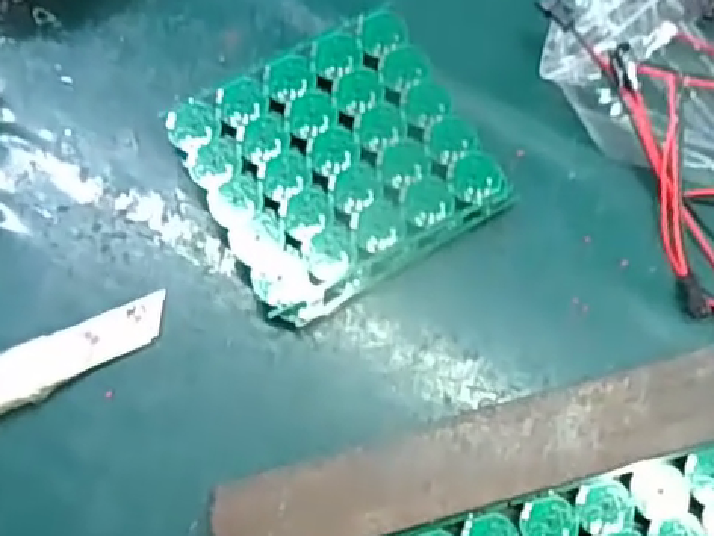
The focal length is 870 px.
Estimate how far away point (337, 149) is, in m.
0.345
